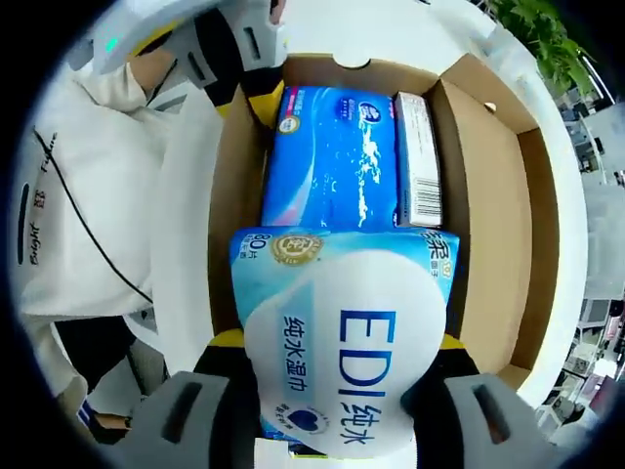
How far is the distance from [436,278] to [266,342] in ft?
0.219

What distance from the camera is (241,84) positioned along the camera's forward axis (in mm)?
105

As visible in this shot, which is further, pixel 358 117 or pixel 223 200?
pixel 358 117

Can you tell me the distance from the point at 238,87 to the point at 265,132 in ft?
0.190

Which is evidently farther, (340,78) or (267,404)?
(340,78)

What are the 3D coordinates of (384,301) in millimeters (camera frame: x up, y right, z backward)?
(-20, 17, -60)

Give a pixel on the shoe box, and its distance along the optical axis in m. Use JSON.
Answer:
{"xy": [493, 225], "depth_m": 0.116}

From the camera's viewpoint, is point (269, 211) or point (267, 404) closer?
point (267, 404)

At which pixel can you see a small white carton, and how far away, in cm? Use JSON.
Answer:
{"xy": [418, 161], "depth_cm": 13.4}

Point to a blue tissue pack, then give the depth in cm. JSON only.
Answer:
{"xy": [332, 161], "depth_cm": 13.5}

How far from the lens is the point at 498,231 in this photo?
0.390ft

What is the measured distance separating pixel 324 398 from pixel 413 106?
0.664ft

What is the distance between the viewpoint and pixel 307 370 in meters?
0.063

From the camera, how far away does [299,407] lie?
0.206 feet

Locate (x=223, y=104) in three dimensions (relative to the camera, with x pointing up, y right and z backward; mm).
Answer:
(106, -83, -120)

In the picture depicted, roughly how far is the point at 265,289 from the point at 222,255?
2.25 inches

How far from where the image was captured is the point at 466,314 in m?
0.105

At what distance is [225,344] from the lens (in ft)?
0.243

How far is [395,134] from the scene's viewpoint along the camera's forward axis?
14.6cm

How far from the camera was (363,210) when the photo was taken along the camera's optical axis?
0.449 feet
